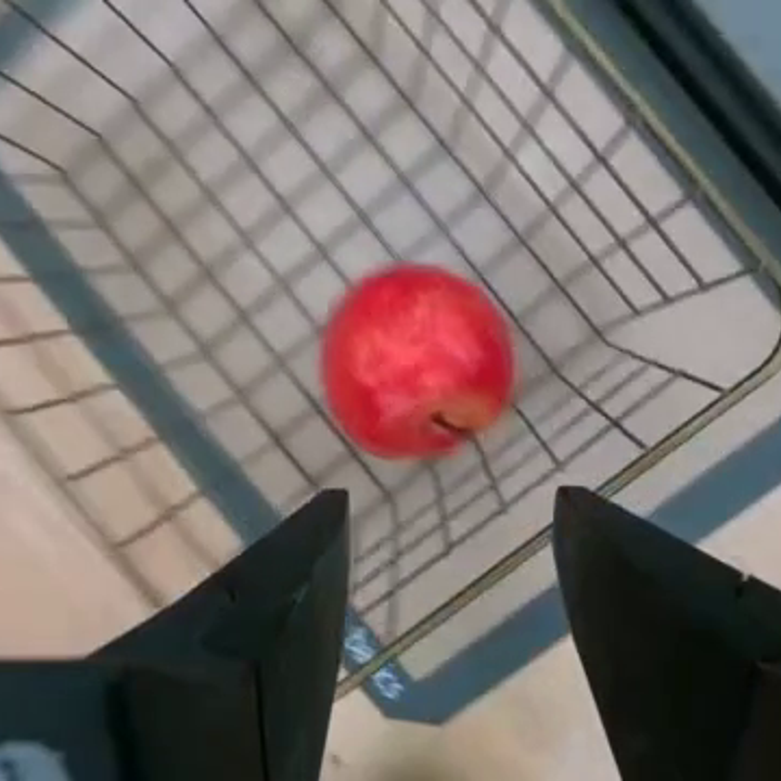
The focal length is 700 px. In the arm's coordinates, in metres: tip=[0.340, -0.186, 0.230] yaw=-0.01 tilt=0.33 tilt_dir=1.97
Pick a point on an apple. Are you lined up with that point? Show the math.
Apple: at (419, 361)
Spot straight below the gripper: (468, 420)
Error right in the picture ≈ -0.018 m
Error up in the picture ≈ 0.023 m
Picture right, in the arm's axes = (cos(yaw), sin(yaw)) = (cos(-0.01), sin(-0.01)) = (1.000, -0.010)
Picture up, in the arm's axes = (-sin(yaw), cos(yaw)) = (0.010, 1.000)
Move = error right × picture right + error up × picture up = -0.018 × (1.000, -0.010) + 0.023 × (0.010, 1.000) = (-0.018, 0.023) m
Target = tip + move = (0.340, -0.186) + (-0.018, 0.023) = (0.322, -0.163) m
Distance to move = √((-0.018)² + 0.023²) = 0.029 m
Lined up (within 0.02 m)? 0.029 ≥ 0.02, so no
